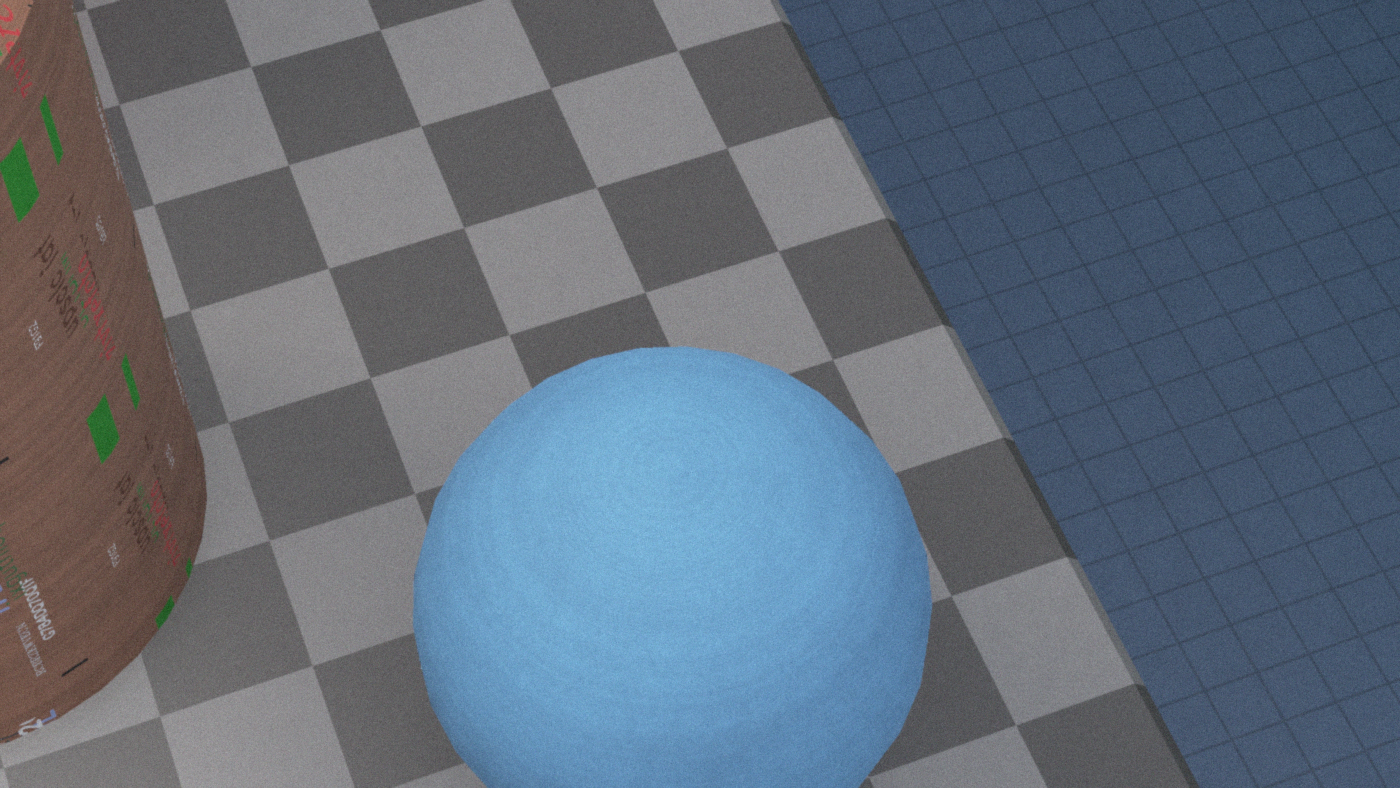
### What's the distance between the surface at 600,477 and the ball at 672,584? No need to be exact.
It comes to 16mm.

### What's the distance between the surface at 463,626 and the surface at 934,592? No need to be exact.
It comes to 87mm.

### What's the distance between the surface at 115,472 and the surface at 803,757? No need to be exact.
It comes to 97mm.

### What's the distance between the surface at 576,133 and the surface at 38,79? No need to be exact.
It comes to 150mm.

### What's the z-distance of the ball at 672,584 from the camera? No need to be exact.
Depth: 323mm.

